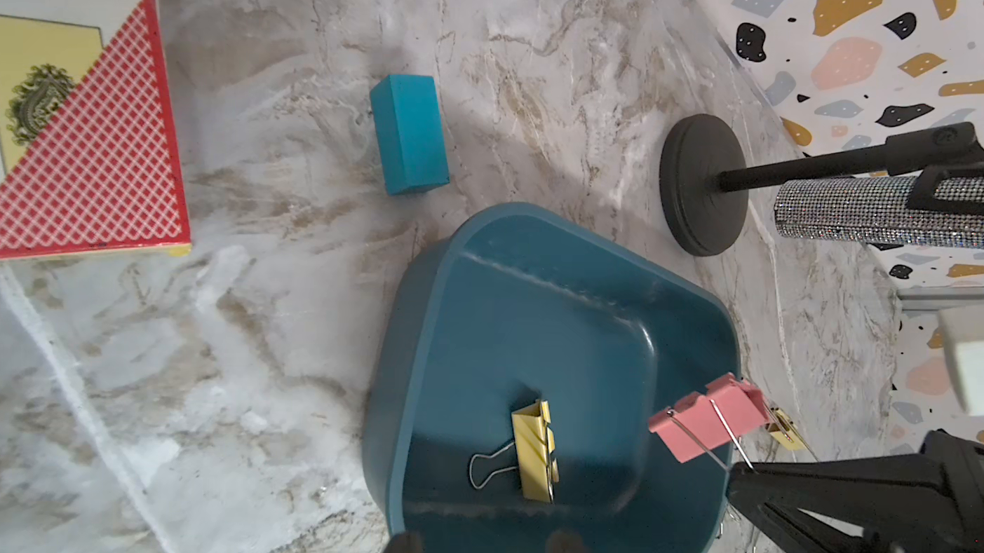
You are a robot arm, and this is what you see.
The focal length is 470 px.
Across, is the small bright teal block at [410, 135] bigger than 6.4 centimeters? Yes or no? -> no
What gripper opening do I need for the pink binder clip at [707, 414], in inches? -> Just about 1.0 inches.
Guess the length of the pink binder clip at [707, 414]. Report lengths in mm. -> Probably 47 millimeters.
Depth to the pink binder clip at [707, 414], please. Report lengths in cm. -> About 20.8 centimeters from the camera.
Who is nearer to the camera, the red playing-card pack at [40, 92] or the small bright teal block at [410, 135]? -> The red playing-card pack is nearer the lens.
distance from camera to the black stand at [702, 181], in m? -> I'd say 0.385 meters.
